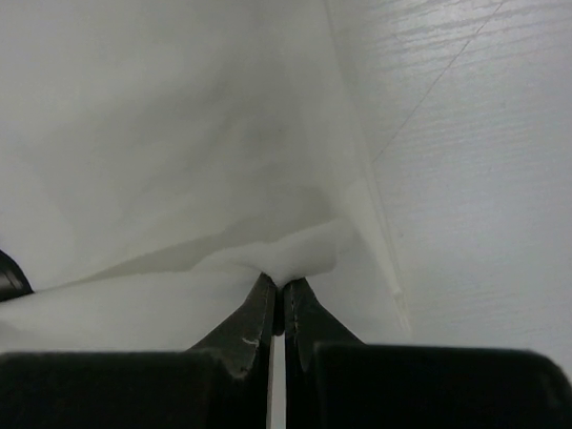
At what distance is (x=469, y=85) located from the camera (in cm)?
15.8

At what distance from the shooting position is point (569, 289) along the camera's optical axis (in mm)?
191

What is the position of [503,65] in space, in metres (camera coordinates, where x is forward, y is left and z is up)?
(0.154, -0.081, 0.055)

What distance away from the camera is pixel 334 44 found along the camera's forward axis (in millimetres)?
158

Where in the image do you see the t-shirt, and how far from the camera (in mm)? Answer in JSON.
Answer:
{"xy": [150, 120], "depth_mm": 179}

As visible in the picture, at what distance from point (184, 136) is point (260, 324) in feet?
0.365

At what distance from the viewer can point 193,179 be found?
18.7 cm

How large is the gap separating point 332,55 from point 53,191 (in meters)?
0.147

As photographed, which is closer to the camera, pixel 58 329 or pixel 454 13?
pixel 454 13

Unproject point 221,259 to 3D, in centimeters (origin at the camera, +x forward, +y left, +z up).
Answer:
(20.3, 3.2, -2.2)

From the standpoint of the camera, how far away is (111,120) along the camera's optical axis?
181mm

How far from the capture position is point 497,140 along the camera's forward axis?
0.166 m

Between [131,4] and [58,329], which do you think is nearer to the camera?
[131,4]

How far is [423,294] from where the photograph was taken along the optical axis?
0.201 metres

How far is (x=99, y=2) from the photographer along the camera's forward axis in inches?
6.32

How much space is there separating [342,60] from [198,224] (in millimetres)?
97

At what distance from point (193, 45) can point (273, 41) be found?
3.2cm

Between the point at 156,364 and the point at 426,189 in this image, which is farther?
the point at 426,189
